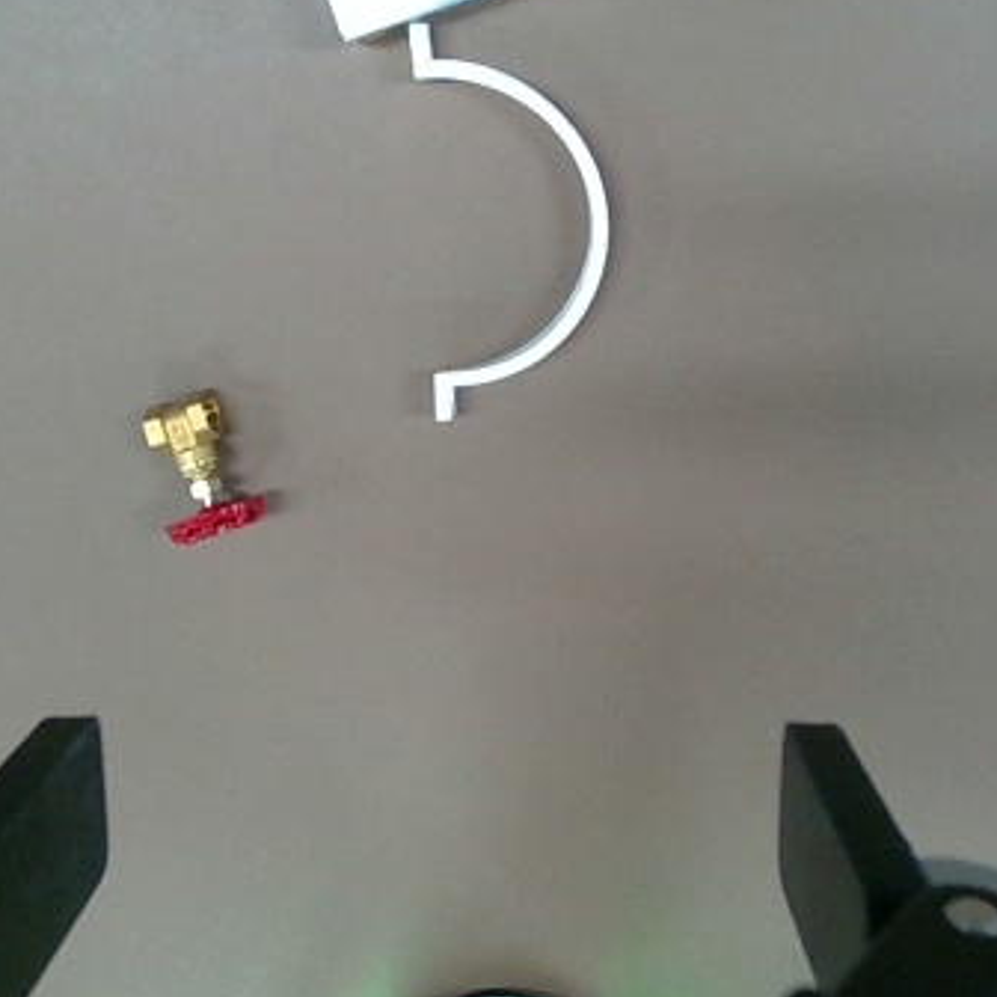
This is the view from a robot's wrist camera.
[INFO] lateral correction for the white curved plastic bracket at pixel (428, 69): left by 31 millimeters
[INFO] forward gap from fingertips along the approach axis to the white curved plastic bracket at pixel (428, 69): 400 millimeters
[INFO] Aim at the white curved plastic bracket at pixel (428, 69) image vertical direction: up
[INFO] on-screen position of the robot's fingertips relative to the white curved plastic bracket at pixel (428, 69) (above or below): below
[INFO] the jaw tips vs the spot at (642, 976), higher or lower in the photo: higher
